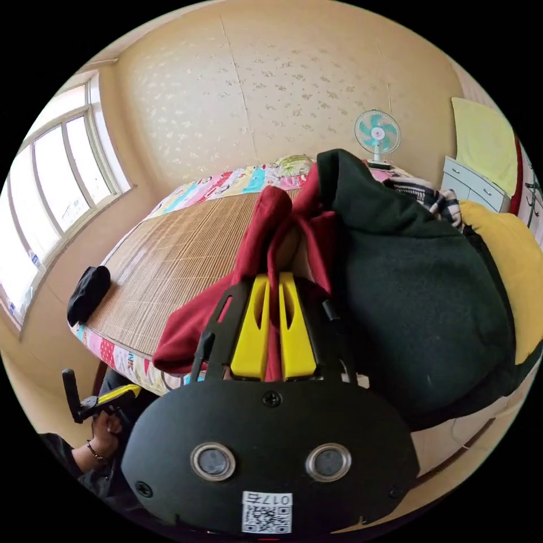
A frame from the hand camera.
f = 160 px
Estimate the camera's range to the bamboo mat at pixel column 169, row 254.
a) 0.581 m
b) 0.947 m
a)
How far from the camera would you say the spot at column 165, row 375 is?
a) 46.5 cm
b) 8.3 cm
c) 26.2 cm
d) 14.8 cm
c)
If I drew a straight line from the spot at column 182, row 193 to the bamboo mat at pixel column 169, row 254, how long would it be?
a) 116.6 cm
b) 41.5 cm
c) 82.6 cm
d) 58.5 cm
a)
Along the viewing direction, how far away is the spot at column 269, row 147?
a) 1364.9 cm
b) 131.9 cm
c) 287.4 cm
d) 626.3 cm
b)
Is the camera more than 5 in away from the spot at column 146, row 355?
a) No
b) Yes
b)
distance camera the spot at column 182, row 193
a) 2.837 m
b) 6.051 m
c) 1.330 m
c)
